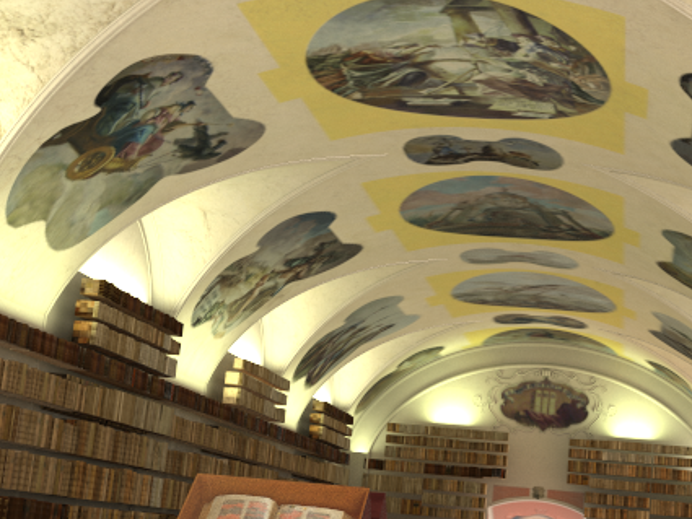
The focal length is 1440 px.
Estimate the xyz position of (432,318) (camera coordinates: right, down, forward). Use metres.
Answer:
(2.13, 1.44, 35.53)

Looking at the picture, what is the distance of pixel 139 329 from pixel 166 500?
3.42 meters

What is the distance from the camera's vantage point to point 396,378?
40994mm

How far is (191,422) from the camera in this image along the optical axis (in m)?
24.8

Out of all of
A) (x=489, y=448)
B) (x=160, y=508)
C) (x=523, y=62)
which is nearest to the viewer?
(x=523, y=62)

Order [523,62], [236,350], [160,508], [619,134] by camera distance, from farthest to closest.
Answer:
[236,350], [160,508], [619,134], [523,62]

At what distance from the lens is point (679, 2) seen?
1397 cm

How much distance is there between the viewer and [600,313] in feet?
112

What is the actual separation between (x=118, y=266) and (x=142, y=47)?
7.06 metres

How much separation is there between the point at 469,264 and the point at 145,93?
14.0 meters

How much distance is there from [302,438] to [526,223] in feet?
31.0

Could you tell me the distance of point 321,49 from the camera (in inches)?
687

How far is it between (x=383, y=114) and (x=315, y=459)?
58.3 ft

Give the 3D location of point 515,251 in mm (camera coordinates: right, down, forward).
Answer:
(3399, -164, 28847)

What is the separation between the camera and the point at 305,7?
16.1m

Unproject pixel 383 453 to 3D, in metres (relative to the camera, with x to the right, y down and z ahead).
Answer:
(1.07, 5.44, 40.94)

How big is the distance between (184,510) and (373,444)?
3124 centimetres

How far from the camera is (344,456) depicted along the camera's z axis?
38.3 meters

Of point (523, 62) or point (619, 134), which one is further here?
point (619, 134)

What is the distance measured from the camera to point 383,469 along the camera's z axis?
4001 cm

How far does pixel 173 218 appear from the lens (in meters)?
23.5

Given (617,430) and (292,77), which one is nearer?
(292,77)

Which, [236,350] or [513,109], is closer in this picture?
[513,109]
